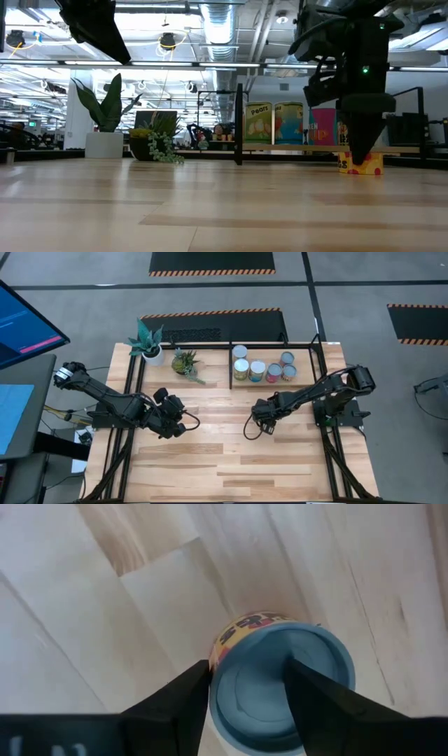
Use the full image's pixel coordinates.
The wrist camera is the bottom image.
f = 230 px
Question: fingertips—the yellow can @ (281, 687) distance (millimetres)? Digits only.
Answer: 17

